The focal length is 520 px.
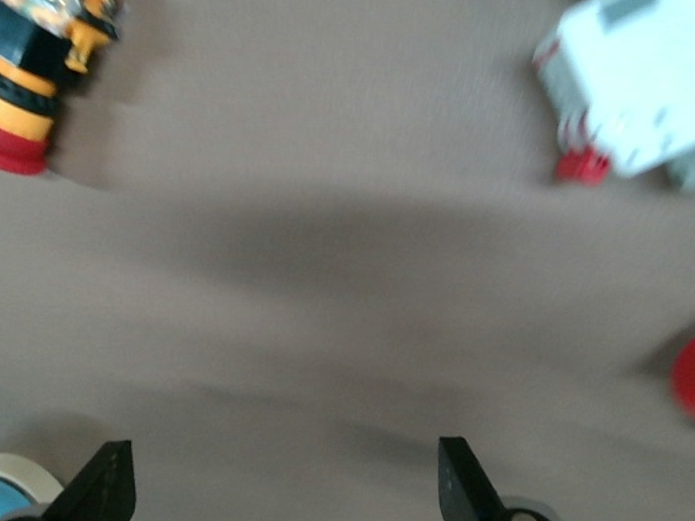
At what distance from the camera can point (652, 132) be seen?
138 mm

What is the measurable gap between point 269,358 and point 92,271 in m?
0.08

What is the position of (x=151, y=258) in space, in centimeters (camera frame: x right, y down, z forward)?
(-7.9, -0.1, 20.3)

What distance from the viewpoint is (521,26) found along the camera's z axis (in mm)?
169

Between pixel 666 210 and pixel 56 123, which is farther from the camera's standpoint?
pixel 56 123

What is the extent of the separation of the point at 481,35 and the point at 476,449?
0.480 feet

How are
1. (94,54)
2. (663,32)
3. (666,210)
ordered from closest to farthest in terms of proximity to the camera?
(663,32), (666,210), (94,54)

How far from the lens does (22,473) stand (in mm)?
222

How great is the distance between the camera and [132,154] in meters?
0.20

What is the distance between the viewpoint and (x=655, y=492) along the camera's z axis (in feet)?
0.61

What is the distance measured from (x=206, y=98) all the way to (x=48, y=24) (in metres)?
0.06

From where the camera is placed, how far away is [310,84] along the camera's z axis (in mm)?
182

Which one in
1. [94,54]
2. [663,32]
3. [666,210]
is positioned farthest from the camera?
[94,54]

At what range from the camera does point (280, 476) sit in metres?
0.21

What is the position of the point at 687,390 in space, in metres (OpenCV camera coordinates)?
(0.100, 0.039, 0.157)

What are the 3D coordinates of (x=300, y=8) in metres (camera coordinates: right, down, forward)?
(-0.017, -0.088, 0.179)

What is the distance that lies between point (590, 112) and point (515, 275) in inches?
2.44

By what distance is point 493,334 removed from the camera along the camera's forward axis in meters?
0.19

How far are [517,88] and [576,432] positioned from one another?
121mm

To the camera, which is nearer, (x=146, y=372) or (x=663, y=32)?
(x=663, y=32)

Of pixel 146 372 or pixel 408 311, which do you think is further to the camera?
pixel 146 372

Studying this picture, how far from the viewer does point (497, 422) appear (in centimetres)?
19.2

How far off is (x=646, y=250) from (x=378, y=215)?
3.49 inches
